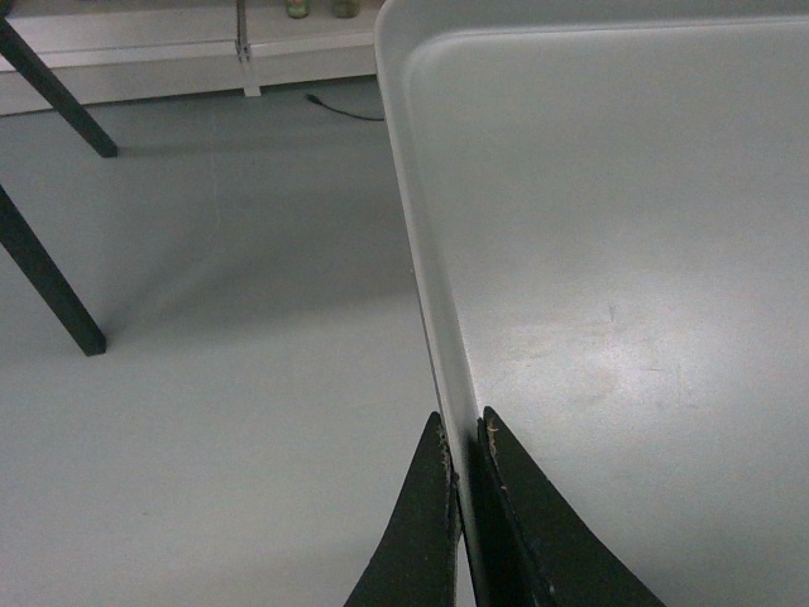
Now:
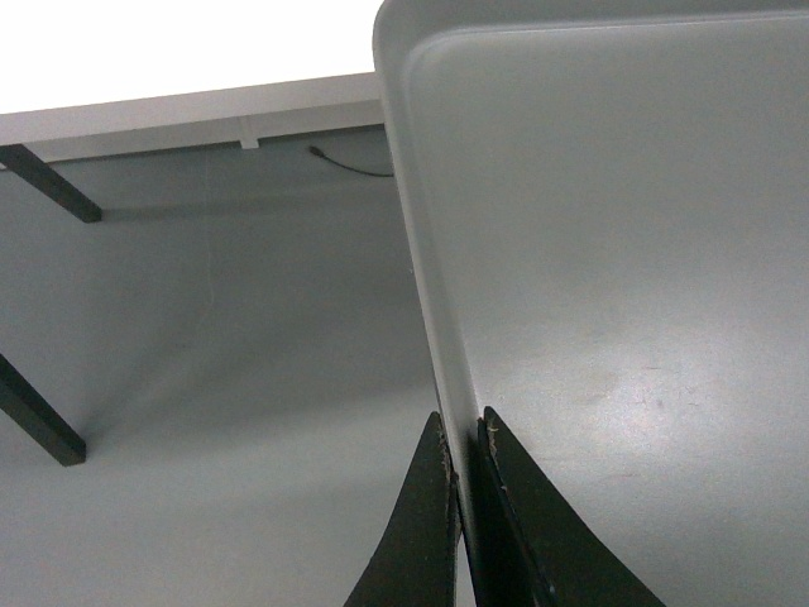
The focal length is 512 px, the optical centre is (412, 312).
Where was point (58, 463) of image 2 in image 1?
[82, 352]
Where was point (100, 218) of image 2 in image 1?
[116, 154]
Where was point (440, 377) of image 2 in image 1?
on the gripper
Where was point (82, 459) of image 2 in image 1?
[103, 351]
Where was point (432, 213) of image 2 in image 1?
moved
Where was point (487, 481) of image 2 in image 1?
on the gripper
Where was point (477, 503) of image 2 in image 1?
on the gripper
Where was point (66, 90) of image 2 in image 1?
out of view
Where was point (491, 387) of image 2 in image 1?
moved
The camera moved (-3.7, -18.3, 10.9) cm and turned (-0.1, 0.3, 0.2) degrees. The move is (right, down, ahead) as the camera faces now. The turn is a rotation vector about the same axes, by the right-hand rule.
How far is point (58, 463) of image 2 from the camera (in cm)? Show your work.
Same point in image 1: (82, 352)
Lens distortion: small
Corrected for the turn = (82, 352) rotated by (0.1, -0.3, -0.2) degrees = (78, 352)
Disparity in y = 352 - 463 = -111 px
Pixels from centre = 352 - 312 = 40 px
Depth = (focal length · move down - pixels from centre · move ahead) / disparity = (512 · (-18.3) - 40 · 10.9) / (-111) = (-9369.6 - 436) / (-111) = -9805.6 / (-111) = 88.3 cm
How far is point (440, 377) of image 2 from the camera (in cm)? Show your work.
Same point in image 1: it moves with the camera, so can't triangulate
Estimated depth ≈ 10.1 cm
